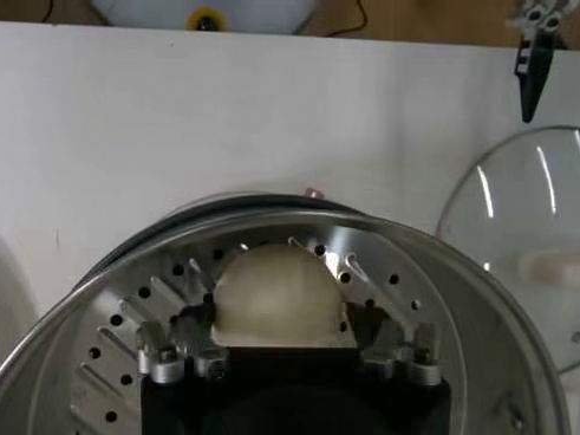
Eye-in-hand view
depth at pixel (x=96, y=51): 0.328 meters
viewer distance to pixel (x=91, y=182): 0.338 meters
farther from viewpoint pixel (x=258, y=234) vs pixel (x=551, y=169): pixel (x=551, y=169)
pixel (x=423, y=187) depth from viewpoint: 0.415 meters
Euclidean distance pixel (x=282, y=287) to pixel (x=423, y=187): 0.248 meters
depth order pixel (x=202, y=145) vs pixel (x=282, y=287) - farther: pixel (x=202, y=145)
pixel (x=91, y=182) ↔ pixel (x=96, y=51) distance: 0.115 meters
